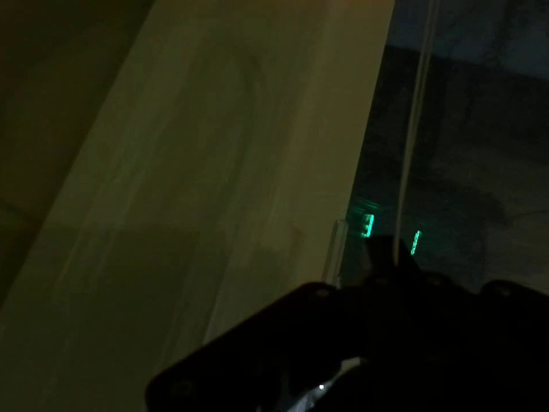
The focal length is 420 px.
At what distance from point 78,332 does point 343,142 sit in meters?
0.18

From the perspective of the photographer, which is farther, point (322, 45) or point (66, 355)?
point (322, 45)

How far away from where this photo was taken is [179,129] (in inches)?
9.88

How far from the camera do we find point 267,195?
0.25 metres

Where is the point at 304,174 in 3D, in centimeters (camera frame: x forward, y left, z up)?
(25.8, -1.9, 1.9)

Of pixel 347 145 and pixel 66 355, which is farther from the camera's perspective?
pixel 347 145

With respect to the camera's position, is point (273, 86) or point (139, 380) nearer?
point (139, 380)

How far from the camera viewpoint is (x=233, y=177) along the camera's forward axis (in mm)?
249

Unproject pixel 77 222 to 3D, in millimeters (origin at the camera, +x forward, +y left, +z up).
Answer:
(226, 101, -8)

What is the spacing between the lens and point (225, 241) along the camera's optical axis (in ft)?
0.78

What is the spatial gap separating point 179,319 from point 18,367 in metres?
0.07

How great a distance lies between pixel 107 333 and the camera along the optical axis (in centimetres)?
21.0

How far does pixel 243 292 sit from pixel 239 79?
13.2cm

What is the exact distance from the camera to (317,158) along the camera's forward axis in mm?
263

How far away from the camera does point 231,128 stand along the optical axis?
25.8 cm

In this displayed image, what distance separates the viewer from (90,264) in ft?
0.72

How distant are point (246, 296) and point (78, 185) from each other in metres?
0.11

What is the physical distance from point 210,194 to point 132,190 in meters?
0.04

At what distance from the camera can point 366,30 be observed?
0.30 meters

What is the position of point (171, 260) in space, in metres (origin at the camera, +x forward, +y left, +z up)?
(0.227, 0.054, -0.029)

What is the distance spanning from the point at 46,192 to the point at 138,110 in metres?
0.07
